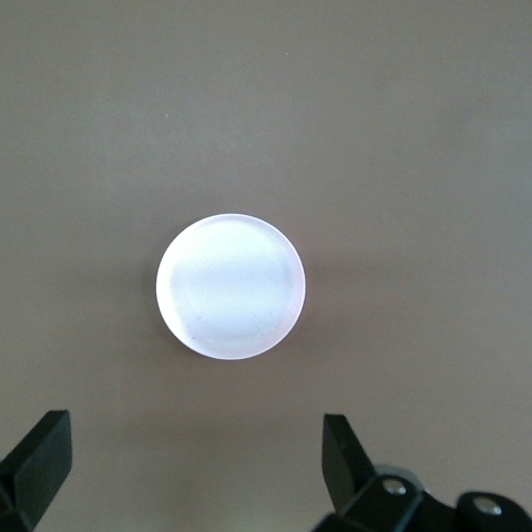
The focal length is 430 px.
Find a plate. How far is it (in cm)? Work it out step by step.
Pixel: (229, 274)
Edge pixels: (156, 287), (305, 287)
Span in pixels = 305 - 156 = 149 px
Physical span ≈ 18.5 cm
Distance from the camera = focal length × physical span / span in pixels = 430 × 18.5 / 149 = 53.4 cm
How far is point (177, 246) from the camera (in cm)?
53.0
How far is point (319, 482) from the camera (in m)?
0.595
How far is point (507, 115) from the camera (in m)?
0.520
